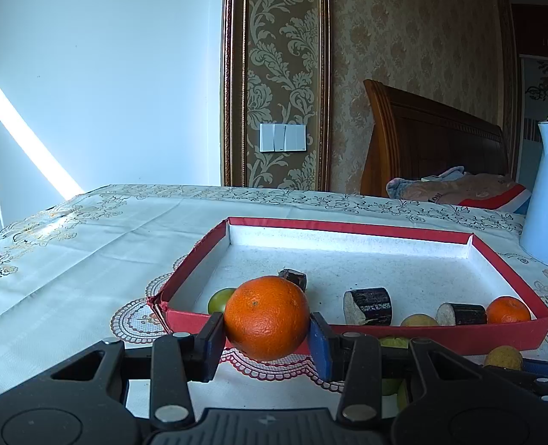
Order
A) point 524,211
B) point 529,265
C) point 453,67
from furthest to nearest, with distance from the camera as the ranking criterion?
1. point 453,67
2. point 524,211
3. point 529,265

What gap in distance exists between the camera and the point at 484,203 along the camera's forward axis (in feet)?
3.781

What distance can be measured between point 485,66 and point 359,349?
105.69 inches

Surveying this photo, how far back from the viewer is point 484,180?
1.434 meters

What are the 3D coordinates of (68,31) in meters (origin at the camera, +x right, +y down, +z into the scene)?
(-0.571, -0.554, 0.646)

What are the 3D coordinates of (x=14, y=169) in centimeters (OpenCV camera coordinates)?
(-71.9, -16.3, 66.7)

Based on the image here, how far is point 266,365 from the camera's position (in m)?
0.203

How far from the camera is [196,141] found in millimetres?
925

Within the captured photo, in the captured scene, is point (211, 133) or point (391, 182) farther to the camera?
point (391, 182)

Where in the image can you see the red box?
(432, 337)

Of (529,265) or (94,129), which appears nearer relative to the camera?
(529,265)

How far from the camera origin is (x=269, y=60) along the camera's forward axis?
36.19 inches

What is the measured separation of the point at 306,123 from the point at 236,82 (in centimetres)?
29.6

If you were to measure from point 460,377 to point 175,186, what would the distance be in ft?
2.358

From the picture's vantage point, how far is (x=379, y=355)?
86mm

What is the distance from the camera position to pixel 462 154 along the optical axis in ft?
5.286

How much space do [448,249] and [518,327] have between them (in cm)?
18.8

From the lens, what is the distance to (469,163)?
1679 millimetres
